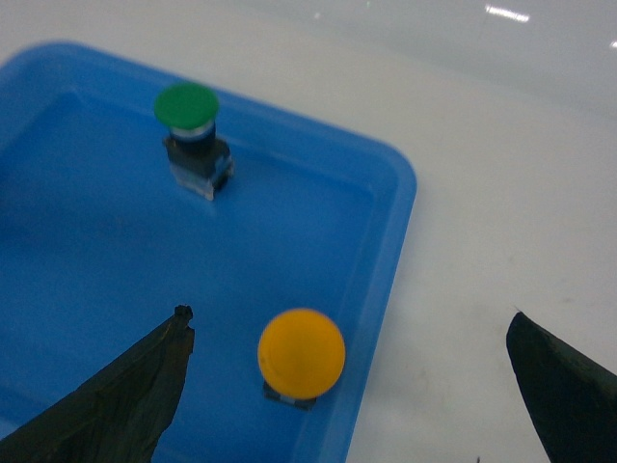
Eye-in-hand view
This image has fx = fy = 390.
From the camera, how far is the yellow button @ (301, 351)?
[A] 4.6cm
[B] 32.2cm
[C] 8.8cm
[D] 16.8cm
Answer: [D]
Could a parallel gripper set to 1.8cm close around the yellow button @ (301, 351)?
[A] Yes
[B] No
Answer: [B]
